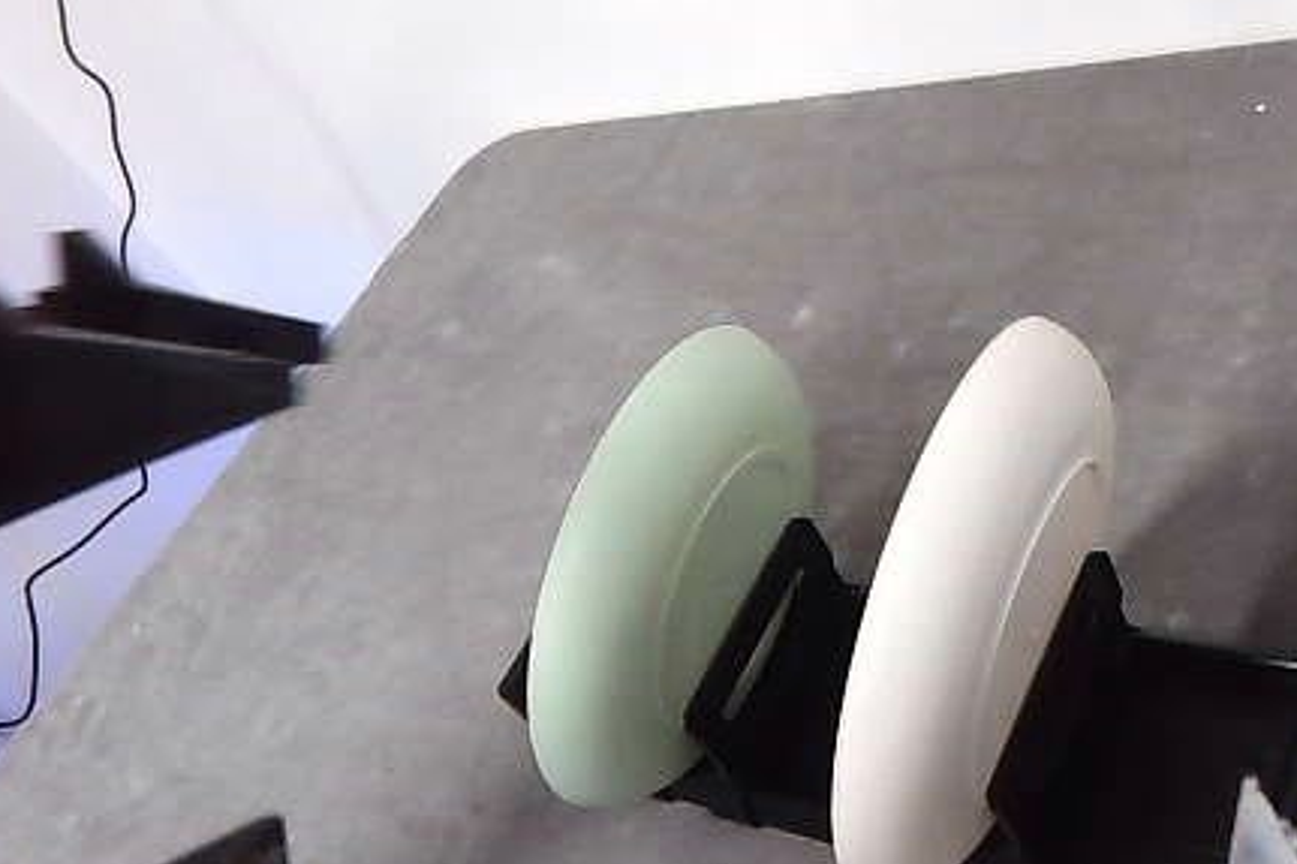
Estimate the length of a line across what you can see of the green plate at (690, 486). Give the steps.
True size ≈ 18.2 cm
Edges: (560, 796), (760, 341)
Size in pixels = √((760 - 560)² + (796 - 341)²) = 497 px
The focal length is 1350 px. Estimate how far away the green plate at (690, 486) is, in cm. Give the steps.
Distance from the camera = focal length × true size / size in pixels = 1350 × 18.2 / 497 = 49.4 cm
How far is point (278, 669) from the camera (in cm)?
80.2
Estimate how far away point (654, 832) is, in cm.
60.3
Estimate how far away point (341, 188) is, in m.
1.278
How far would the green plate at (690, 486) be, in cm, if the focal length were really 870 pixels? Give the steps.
Distance from the camera = focal length × true size / size in pixels = 870 × 18.2 / 497 = 31.9 cm
